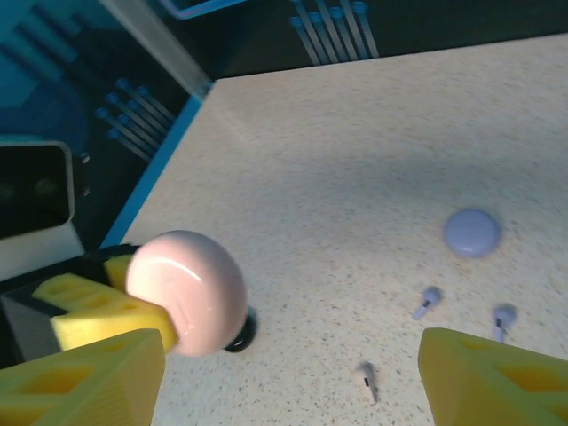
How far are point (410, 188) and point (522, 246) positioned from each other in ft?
0.423

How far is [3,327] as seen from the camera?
0.136 m

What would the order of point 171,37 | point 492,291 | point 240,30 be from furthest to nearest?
point 171,37
point 240,30
point 492,291

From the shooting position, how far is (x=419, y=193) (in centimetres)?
39.8

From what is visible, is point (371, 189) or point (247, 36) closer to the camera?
point (371, 189)

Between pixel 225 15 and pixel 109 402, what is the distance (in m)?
0.661

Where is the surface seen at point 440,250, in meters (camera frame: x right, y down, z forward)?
(0.160, 0.035, 0.356)

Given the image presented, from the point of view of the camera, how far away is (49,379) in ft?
0.235

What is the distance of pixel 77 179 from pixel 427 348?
18.3 cm

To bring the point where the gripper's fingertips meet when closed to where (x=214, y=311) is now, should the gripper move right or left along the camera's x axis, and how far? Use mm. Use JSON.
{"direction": "left", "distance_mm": 26}

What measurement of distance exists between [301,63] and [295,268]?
394 mm

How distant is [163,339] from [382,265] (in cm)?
29.7

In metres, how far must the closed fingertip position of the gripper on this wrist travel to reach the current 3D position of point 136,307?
0.064

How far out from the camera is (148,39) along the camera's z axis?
69.5 centimetres

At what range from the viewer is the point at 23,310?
0.126 meters

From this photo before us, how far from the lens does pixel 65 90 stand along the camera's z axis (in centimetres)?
60.8

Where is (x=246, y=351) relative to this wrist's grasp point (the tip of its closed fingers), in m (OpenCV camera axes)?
(-0.048, 0.125, 0.318)

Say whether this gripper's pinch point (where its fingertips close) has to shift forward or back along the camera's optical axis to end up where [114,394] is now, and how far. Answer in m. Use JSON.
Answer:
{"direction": "back", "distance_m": 0.023}

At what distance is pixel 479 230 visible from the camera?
12.85 inches

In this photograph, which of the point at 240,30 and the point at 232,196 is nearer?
the point at 232,196

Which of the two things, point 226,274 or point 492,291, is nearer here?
point 226,274

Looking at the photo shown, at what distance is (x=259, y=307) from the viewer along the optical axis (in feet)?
1.412

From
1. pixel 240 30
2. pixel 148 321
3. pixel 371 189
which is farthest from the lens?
pixel 240 30

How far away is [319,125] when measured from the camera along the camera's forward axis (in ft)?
1.753

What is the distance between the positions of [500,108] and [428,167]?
10.5 cm

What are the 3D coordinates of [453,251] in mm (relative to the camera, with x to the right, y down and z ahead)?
(169, 35, 349)

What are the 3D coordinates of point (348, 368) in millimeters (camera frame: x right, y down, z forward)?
(63, 152, 345)
